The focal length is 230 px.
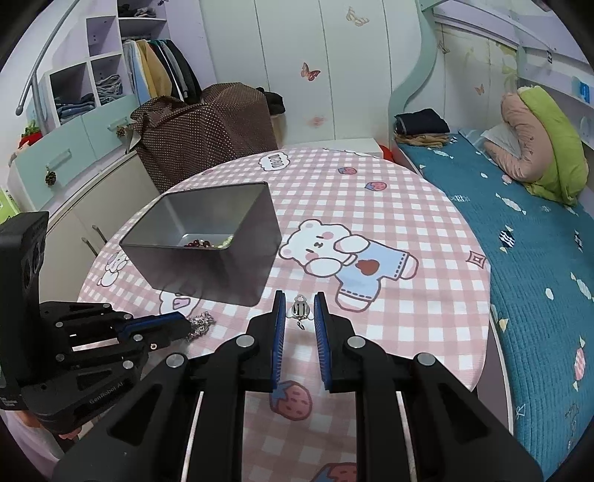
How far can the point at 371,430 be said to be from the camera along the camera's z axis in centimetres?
3.9

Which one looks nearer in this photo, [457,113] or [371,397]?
[371,397]

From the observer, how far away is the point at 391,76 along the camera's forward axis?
3.543ft

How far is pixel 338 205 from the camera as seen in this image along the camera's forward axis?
0.283m

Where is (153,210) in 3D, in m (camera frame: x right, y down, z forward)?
(-0.168, -0.036, 0.230)

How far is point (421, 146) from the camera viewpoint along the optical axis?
1096 millimetres

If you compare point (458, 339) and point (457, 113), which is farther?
point (457, 113)

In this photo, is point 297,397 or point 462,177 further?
point 462,177

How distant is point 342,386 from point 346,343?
17 mm

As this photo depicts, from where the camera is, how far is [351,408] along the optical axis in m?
0.114

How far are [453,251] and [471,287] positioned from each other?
46 millimetres

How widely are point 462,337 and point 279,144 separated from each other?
1.556 meters

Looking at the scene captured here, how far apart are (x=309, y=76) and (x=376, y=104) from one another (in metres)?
0.468

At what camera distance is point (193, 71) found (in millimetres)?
1090

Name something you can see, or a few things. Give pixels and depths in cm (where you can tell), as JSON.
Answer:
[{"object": "bed", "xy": [519, 241]}, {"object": "small pendant", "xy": [299, 310], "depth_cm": 12.7}, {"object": "chain", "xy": [200, 326]}, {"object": "tin box", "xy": [207, 256], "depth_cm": 15.2}]

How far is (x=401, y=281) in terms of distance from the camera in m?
0.182

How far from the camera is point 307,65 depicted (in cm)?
112.2

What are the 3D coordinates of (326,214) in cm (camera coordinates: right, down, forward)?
(3.5, -3.2, 27.2)
